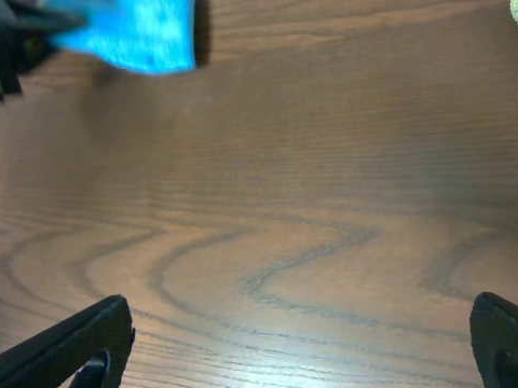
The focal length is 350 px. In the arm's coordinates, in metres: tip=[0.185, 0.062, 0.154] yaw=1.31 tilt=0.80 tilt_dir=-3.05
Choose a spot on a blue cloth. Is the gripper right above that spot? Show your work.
Blue cloth: at (137, 33)
Spot straight below the gripper: (375, 313)
Error right in the image ≈ -0.220 m
Error up in the image ≈ 0.268 m
Image right, in the arm's axes = (cos(yaw), sin(yaw)) = (cos(1.31), sin(1.31)) = (0.258, 0.966)
Image up, in the arm's axes = (-sin(yaw), cos(yaw)) = (-0.966, 0.258)
Move = error right · image right + error up · image up = -0.220 · (0.258, 0.966) + 0.268 · (-0.966, 0.258) = (-0.316, -0.143) m
New position = tip + move = (0.185, 0.062) + (-0.316, -0.143) = (-0.131, -0.081) m
Length of the move = √((-0.316)² + (-0.143)²) = 0.347 m
Lined up (within 0.02 m)? 0.347 ≥ 0.02, so no
